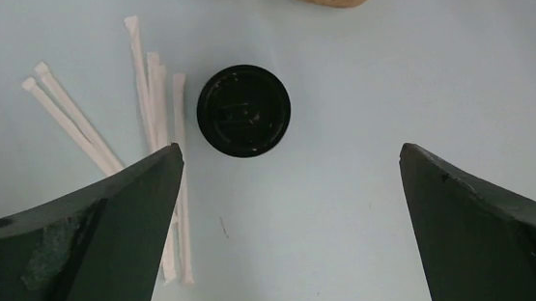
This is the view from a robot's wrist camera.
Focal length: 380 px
> Quick one: is the black lids under 14cm wide?
Yep
